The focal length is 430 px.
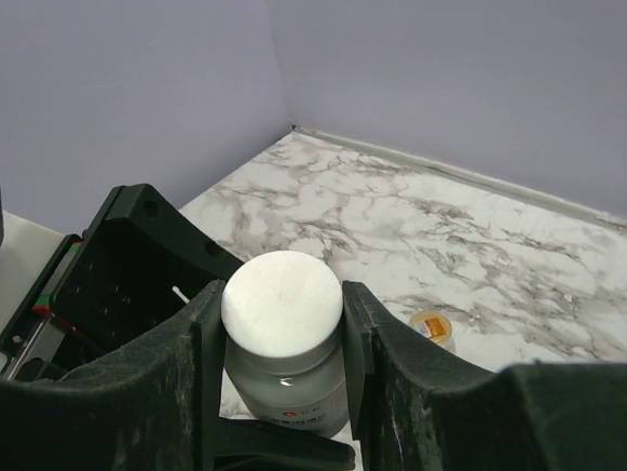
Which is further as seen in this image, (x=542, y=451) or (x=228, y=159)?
(x=228, y=159)

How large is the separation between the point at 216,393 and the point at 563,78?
59.6 cm

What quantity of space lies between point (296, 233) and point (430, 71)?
1.066ft

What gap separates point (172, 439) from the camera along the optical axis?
0.081 metres

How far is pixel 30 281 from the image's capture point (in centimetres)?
15.1

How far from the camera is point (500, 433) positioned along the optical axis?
0.043 meters

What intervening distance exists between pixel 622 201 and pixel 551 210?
85 millimetres

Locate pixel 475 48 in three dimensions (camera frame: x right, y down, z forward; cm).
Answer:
(22.5, -26.0, 59.2)

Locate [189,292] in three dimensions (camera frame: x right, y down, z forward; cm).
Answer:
(-5.7, 2.6, 19.5)

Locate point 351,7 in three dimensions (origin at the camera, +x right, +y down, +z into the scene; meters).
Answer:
(0.061, -0.367, 0.682)

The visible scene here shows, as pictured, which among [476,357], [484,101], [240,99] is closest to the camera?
[476,357]

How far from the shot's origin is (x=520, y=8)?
0.526 m

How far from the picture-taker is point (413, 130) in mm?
747

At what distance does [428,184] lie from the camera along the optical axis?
70.2 centimetres

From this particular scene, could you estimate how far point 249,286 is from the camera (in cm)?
13.7

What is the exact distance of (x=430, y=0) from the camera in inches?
23.33

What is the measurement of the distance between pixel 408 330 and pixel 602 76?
56.6cm

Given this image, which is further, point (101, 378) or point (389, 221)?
point (389, 221)

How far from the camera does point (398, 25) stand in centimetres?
64.6

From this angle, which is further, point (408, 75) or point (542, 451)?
point (408, 75)

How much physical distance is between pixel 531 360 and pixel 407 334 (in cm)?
42.8

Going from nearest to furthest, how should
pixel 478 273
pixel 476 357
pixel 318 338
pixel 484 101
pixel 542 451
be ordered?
pixel 542 451 → pixel 318 338 → pixel 476 357 → pixel 478 273 → pixel 484 101
